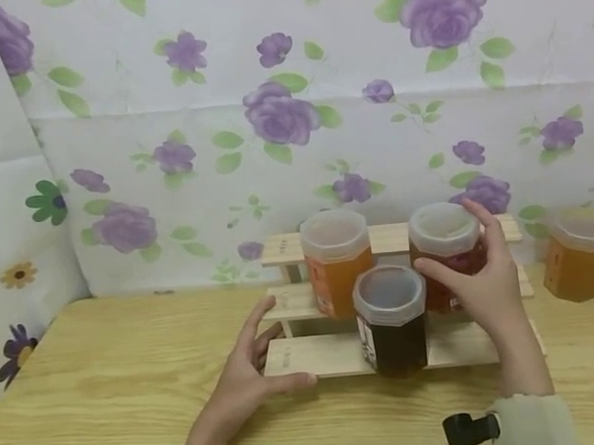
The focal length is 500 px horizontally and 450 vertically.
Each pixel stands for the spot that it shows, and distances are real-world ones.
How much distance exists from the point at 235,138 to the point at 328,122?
11.0 centimetres

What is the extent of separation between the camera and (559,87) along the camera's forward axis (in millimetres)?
510

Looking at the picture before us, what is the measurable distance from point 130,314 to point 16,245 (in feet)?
0.553

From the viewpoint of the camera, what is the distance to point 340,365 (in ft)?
1.773

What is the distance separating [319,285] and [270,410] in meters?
0.170

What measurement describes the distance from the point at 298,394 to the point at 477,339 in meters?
0.207

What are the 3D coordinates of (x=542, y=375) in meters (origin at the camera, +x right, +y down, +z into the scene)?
(0.204, 0.142, 0.395)

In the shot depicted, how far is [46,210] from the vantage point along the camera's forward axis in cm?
66.3

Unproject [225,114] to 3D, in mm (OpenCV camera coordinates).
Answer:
(-78, -135, 571)

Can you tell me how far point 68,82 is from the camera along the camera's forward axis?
55.3 centimetres

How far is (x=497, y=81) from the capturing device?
51.5cm

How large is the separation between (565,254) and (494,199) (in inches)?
4.58

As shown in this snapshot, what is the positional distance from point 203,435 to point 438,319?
10.45 inches

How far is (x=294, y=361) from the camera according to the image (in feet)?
1.834

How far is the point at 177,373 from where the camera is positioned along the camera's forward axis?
630 mm

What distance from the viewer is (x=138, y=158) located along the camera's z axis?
608 mm

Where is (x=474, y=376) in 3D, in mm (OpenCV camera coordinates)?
(196, 190, 537)

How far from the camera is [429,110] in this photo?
54.8cm
